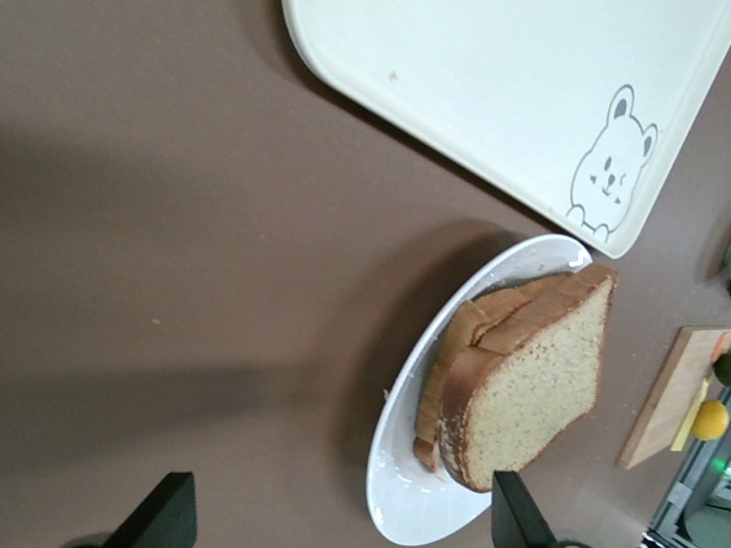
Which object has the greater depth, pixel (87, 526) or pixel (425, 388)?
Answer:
pixel (425, 388)
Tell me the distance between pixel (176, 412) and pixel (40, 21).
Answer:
141 mm
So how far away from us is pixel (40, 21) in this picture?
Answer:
135 mm
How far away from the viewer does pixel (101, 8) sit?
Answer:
142 mm
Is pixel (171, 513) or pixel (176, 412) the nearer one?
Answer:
pixel (171, 513)
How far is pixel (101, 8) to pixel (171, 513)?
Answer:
140 mm
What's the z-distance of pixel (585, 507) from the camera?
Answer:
724 mm
